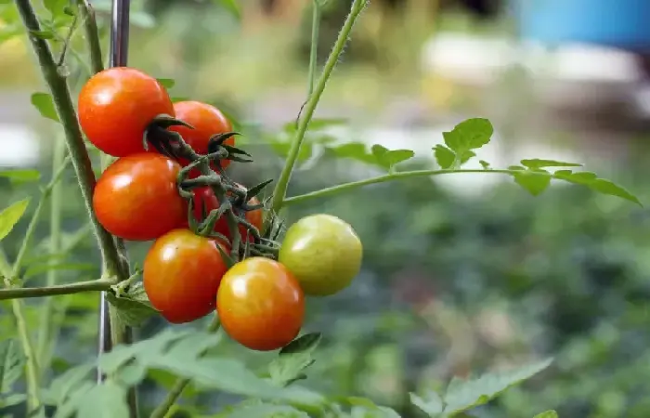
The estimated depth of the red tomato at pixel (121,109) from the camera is 39.0 centimetres.
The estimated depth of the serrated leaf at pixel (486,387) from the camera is 44.8 centimetres.
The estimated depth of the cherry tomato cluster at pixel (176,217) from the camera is 39.8 centimetres.
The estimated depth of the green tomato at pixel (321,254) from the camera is 40.4 centimetres.
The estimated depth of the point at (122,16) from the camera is 44.5 centimetres.
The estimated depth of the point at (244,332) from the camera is 38.8 centimetres.
